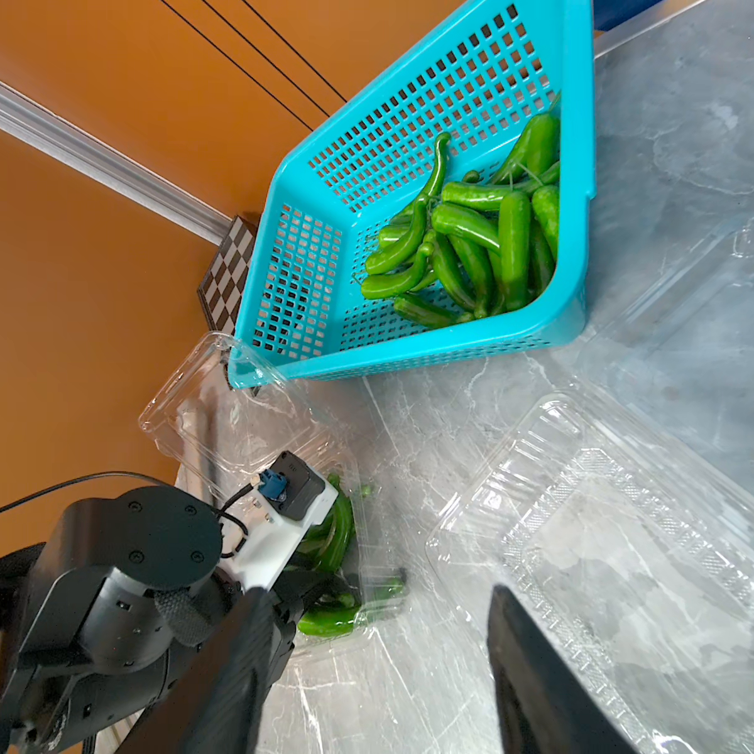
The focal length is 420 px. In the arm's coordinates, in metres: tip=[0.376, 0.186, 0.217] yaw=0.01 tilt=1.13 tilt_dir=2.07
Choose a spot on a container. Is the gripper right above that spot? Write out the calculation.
Container: pixel (726, 645)
Where the gripper would land: (646, 603)
Offset right in the picture ≈ 0.030 m
Offset up in the picture ≈ -0.016 m
Picture right, in the arm's axes = (cos(yaw), sin(yaw)) = (cos(0.01), sin(0.01)) = (1.000, 0.010)
Picture up, in the arm's axes = (-sin(yaw), cos(yaw)) = (-0.010, 1.000)
Move = offset right × picture right + offset up × picture up = 0.030 × (1.000, 0.010) + (-0.016) × (-0.010, 1.000) = (0.030, -0.016) m
Target = tip + move = (0.376, 0.186) + (0.030, -0.016) = (0.406, 0.170) m
Distance to move = √(0.030² + (-0.016)²) = 0.034 m
Lined up (within 0.02 m)? 0.034 ≥ 0.02, so no
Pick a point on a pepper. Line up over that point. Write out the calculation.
Pepper: pixel (516, 208)
Where the gripper would land: (646, 603)
Offset right in the picture ≈ -0.011 m
Offset up in the picture ≈ 0.232 m
Picture right, in the arm's axes = (cos(yaw), sin(yaw)) = (cos(0.01), sin(0.01)) = (1.000, 0.010)
Picture up, in the arm's axes = (-sin(yaw), cos(yaw)) = (-0.010, 1.000)
Move = offset right × picture right + offset up × picture up = -0.011 × (1.000, 0.010) + 0.232 × (-0.010, 1.000) = (-0.013, 0.232) m
Target = tip + move = (0.376, 0.186) + (-0.013, 0.232) = (0.363, 0.418) m
Distance to move = √((-0.013)² + 0.232²) = 0.232 m
Lined up to begin with (within 0.02 m)? 0.232 ≥ 0.02, so no
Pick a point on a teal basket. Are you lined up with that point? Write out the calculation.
Teal basket: pixel (487, 71)
Where the gripper would land: (646, 603)
Offset right in the picture ≈ -0.009 m
Offset up in the picture ≈ 0.361 m
Picture right, in the arm's axes = (cos(yaw), sin(yaw)) = (cos(0.01), sin(0.01)) = (1.000, 0.010)
Picture up, in the arm's axes = (-sin(yaw), cos(yaw)) = (-0.010, 1.000)
Move = offset right × picture right + offset up × picture up = -0.009 × (1.000, 0.010) + 0.361 × (-0.010, 1.000) = (-0.013, 0.361) m
Target = tip + move = (0.376, 0.186) + (-0.013, 0.361) = (0.363, 0.547) m
Distance to move = √((-0.013)² + 0.361²) = 0.361 m
Lined up (within 0.02 m)? 0.361 ≥ 0.02, so no
